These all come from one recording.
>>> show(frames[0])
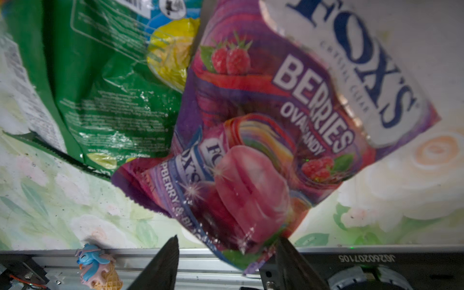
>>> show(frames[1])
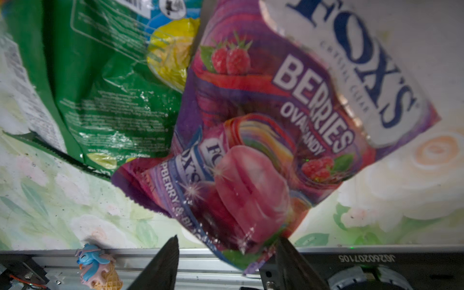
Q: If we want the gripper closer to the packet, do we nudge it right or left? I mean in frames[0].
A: right
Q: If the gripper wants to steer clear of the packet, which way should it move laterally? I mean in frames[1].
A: left
